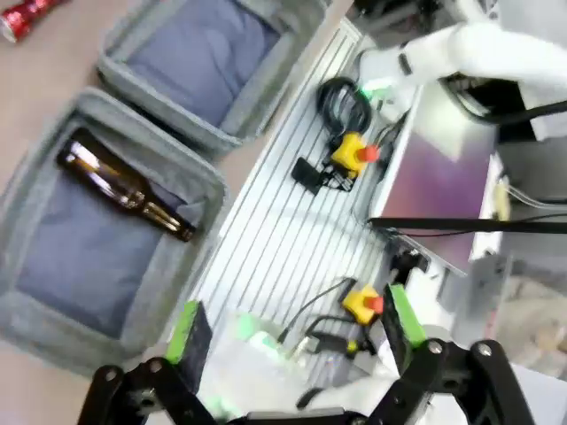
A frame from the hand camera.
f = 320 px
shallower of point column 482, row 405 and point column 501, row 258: point column 482, row 405
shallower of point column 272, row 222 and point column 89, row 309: point column 89, row 309
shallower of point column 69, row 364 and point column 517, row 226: point column 69, row 364
